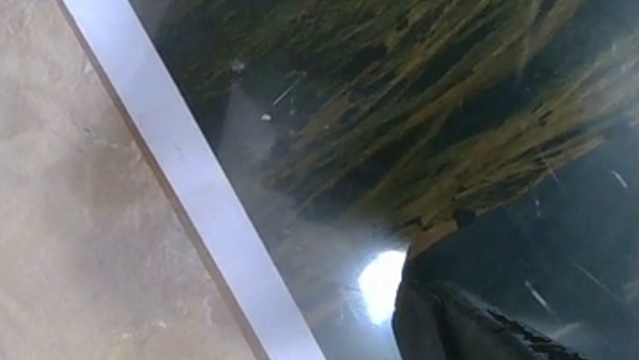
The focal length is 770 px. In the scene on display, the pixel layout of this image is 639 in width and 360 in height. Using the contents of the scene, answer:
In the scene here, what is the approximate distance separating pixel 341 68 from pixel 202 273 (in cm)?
5.6

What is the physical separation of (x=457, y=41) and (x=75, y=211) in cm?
8.9

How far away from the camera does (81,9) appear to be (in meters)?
0.145

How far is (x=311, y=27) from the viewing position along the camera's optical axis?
138mm

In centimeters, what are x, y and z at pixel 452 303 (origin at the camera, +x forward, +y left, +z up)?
(13.5, -2.2, -2.1)

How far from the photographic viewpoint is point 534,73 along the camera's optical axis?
0.135 metres

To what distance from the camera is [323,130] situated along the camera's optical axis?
0.146 meters

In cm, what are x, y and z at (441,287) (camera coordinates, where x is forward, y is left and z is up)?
(14.7, -2.2, -2.0)

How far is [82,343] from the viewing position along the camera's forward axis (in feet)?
0.592

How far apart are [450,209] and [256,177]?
1.49 inches

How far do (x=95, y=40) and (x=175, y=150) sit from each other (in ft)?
0.089

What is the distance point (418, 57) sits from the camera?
0.137 meters

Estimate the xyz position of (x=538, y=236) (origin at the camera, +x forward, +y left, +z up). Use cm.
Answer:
(14.7, -4.0, -1.0)

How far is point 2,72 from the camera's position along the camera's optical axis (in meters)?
0.155

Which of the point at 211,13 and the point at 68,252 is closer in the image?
the point at 211,13

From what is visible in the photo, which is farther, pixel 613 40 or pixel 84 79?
pixel 84 79

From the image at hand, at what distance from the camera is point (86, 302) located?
175 millimetres

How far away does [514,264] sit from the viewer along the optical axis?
15.0cm

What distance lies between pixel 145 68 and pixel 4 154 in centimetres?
4.2

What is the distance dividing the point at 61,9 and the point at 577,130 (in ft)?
0.323
